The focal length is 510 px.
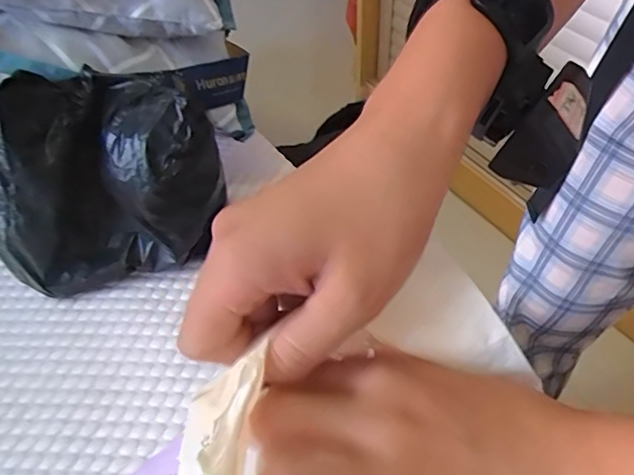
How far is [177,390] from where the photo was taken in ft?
1.725

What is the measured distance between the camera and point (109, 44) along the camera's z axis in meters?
0.615

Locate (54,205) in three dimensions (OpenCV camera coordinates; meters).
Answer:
(-0.281, -0.035, 0.569)

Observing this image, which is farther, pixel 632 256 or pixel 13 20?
pixel 13 20

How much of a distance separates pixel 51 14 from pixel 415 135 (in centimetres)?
56.6

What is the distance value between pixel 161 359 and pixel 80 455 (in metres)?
0.112

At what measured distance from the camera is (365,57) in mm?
1428

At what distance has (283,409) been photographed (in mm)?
179

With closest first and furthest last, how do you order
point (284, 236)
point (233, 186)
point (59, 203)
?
point (284, 236)
point (59, 203)
point (233, 186)

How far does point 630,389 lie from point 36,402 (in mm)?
1013

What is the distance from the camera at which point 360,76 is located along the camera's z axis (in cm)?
146.5

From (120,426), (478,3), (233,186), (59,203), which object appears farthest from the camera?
(233,186)

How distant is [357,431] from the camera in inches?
6.77

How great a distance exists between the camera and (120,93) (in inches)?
22.26

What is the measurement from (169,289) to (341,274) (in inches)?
19.09

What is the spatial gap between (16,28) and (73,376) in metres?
0.382

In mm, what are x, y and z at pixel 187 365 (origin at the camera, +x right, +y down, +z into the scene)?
(-135, 134, 544)

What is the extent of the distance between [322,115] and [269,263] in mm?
2268

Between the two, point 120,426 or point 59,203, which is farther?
point 59,203

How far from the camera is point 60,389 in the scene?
0.545 metres

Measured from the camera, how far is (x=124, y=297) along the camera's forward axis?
2.013ft

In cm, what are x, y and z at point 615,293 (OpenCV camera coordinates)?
(30.4, 5.7, 49.8)

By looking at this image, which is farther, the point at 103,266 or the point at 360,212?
the point at 103,266
